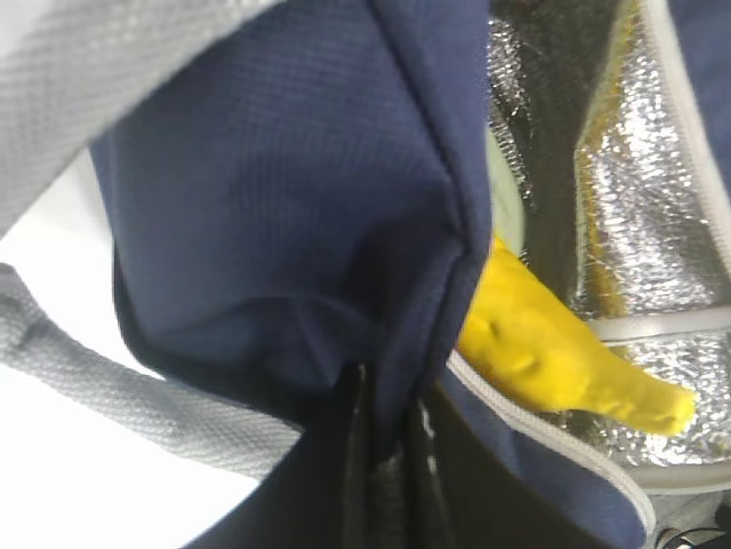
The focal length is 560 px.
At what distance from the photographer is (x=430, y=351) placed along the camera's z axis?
0.340 feet

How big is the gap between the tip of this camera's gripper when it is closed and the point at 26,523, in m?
0.219

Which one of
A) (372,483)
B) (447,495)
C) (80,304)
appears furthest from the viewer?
(80,304)

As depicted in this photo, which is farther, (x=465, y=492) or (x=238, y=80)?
(x=238, y=80)

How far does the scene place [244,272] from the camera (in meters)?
0.124

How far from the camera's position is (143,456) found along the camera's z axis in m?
0.264

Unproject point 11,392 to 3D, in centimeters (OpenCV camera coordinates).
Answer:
(-15.1, 5.8, 24.2)

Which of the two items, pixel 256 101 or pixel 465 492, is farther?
pixel 256 101

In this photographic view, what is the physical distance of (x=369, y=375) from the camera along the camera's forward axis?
108 mm

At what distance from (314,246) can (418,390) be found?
0.039 m

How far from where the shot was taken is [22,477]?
24.8 centimetres

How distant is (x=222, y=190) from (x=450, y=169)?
45 millimetres

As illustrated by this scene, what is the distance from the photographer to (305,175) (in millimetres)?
109

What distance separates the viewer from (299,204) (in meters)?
0.113

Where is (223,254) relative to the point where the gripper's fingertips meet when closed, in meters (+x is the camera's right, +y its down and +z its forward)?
(-0.033, -0.036, 0.002)

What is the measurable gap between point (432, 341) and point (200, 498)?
0.221 meters

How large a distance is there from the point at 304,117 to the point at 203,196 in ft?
0.091

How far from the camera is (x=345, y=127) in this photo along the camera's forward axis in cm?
10.2

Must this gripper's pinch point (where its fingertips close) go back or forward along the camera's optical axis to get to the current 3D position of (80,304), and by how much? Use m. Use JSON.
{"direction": "forward", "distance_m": 0.125}

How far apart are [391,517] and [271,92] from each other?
76mm

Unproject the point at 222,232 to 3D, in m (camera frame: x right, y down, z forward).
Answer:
(-0.030, -0.005, 0.118)

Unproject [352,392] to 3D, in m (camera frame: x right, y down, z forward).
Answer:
(-0.002, 0.025, 0.101)

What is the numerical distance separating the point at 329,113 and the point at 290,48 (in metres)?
0.013

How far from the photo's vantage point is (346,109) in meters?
0.101

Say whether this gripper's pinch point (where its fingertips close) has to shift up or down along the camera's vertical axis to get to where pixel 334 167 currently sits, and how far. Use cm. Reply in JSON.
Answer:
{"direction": "up", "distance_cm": 5.2}

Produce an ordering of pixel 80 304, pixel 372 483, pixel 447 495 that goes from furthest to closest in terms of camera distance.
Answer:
pixel 80 304 → pixel 372 483 → pixel 447 495
